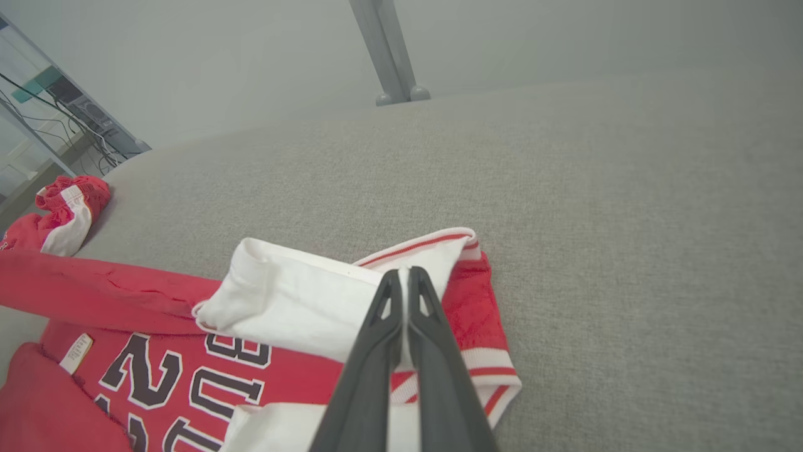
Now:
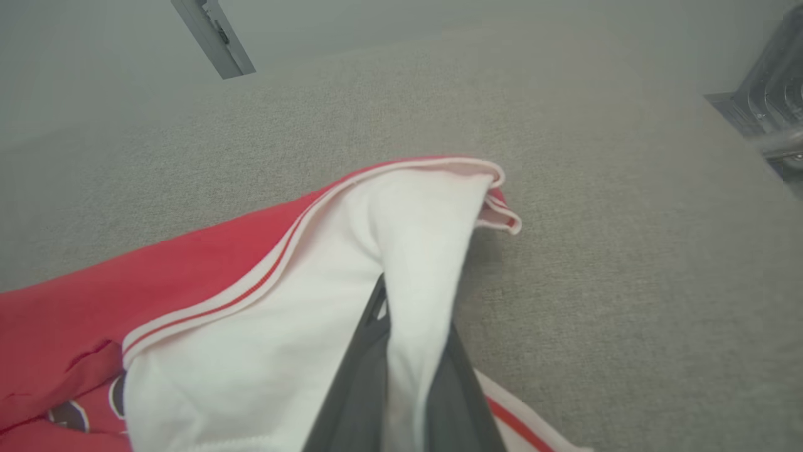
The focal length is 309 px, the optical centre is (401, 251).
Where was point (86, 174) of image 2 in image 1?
[276, 188]
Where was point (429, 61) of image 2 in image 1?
[657, 111]
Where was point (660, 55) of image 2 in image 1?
out of view
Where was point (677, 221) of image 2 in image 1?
out of view
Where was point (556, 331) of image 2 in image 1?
out of view
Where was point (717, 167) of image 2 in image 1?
out of view
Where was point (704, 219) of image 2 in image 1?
out of view
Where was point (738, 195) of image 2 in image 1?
out of view
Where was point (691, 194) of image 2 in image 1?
out of view
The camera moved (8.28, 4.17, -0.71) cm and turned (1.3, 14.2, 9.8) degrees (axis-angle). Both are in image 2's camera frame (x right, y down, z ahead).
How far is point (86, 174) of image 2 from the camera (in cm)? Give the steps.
Same point in image 1: (276, 188)
Lens distortion: too large to triangulate
Depth ≈ 26.1 cm
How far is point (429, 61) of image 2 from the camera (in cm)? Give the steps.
Same point in image 1: (657, 111)
Lens distortion: too large to triangulate
Depth ≈ 26.1 cm
